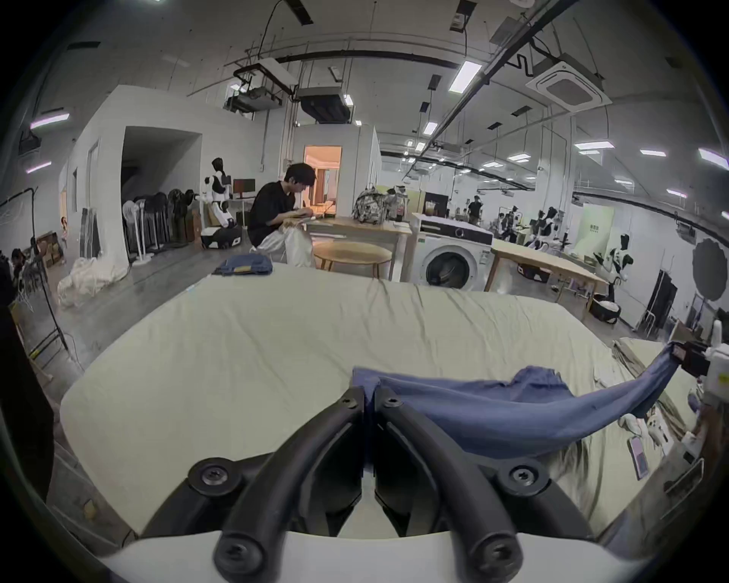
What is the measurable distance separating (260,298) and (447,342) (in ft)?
2.121

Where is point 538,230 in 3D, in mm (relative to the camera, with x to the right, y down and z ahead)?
(3705, -1304, 3511)

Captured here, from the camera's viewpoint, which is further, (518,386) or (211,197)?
(211,197)

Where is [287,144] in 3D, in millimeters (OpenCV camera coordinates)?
(-2195, -4196, 4980)

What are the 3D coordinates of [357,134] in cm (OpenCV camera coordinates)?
(-19.8, -449.7, 511.2)

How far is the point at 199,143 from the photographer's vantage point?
2.902m

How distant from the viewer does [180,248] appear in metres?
3.025

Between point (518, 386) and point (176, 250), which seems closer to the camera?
point (518, 386)

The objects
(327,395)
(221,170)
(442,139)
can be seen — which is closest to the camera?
(327,395)

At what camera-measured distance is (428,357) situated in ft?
1.820

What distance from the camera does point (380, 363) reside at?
0.519 m

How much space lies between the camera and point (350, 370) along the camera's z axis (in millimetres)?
484

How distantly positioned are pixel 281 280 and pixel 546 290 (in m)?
4.565

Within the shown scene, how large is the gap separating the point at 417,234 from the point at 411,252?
0.529 ft

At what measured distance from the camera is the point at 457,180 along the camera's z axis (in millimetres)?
6760

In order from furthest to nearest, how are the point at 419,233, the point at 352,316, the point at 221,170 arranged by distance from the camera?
the point at 221,170 > the point at 419,233 > the point at 352,316

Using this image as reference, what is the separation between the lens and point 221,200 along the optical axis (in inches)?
113.55

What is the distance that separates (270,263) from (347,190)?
5.577m

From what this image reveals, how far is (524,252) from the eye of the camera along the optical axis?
1583 mm

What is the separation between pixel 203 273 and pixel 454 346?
2878 mm

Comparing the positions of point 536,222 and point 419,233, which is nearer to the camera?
point 419,233

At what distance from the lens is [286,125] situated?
4.557 metres

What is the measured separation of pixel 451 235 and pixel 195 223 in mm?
4744
